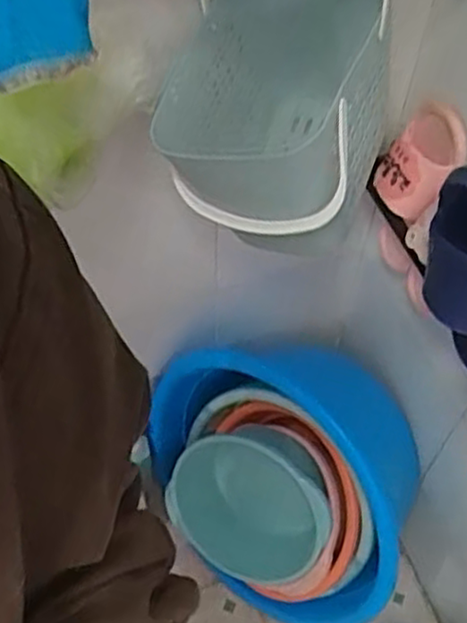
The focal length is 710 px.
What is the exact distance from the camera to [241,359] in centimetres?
106.6

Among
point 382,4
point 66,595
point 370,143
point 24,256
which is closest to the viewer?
point 24,256

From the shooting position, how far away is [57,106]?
0.63m

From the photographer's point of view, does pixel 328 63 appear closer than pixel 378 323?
Yes

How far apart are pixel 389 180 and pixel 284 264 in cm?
18.6

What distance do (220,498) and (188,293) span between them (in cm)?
44.2

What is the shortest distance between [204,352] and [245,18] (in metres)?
0.51

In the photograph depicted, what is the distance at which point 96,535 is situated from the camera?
305 mm

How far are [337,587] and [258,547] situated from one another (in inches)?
8.03

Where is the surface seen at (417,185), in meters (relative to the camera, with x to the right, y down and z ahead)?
(0.226, -0.153, 0.885)

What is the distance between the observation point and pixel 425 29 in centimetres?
89.3

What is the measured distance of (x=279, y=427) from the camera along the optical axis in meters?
1.20

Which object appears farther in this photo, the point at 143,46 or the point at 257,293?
the point at 257,293

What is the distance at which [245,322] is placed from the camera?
111.0cm

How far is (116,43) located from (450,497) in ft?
2.67

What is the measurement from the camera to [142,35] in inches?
26.33

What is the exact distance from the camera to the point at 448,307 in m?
0.77

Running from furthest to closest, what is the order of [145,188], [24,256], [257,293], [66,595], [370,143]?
[257,293] > [145,188] > [370,143] > [66,595] > [24,256]

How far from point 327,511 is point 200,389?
0.993ft

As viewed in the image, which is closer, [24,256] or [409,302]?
[24,256]

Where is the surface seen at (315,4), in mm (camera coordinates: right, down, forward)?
(80, -298, 719)

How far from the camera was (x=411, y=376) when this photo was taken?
1121 mm

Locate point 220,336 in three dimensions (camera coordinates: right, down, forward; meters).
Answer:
(-0.020, 0.040, 1.138)
